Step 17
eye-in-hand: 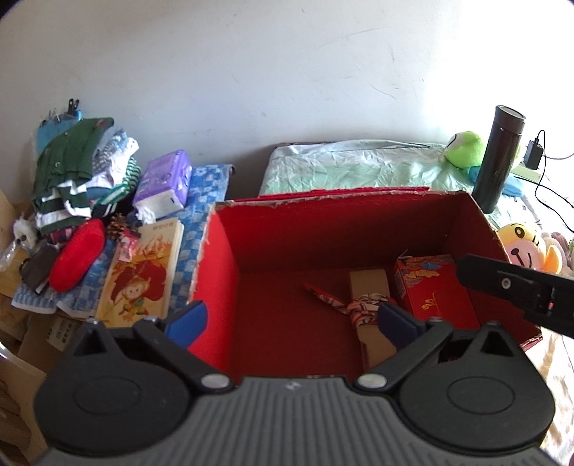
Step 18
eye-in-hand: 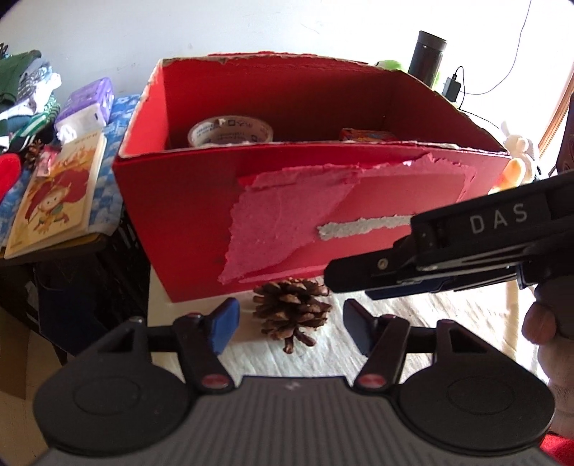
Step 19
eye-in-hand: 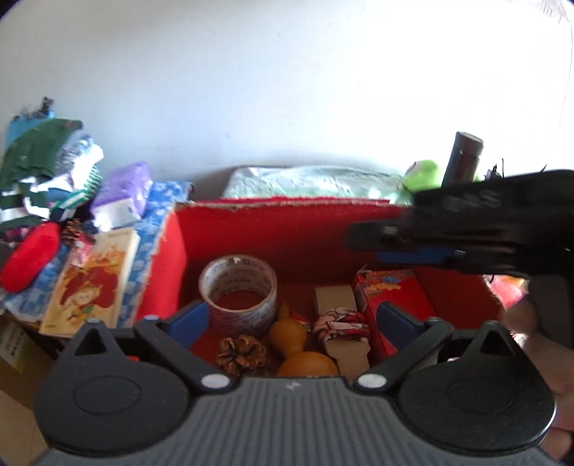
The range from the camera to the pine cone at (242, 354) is 22.9cm.
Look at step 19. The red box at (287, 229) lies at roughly 29.1cm from the camera.
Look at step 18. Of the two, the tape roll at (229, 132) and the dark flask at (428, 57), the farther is the dark flask.
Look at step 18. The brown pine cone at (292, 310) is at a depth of 15.4cm.
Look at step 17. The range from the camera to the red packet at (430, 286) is 28.0cm.
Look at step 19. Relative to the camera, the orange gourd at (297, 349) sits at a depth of 24.4cm.
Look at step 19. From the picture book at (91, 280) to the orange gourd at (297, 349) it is 31.8cm.
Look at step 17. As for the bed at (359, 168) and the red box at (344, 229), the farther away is the bed.
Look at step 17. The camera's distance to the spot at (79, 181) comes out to 39.9cm.
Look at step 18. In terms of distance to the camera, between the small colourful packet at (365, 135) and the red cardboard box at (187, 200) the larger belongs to the small colourful packet.
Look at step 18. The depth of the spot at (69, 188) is 24.1cm.
